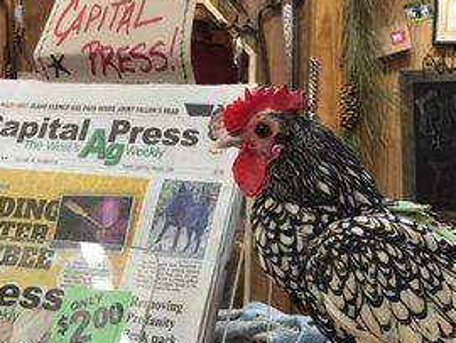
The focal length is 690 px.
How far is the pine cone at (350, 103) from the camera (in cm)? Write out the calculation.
Edges: (349, 81), (349, 132)
Physical size ~ 17.2 cm
Size in the image = 132 - 81 = 51 px
Distance = focal length * physical size / size in the image = 690 * 17.2 / 51 = 232.7 cm
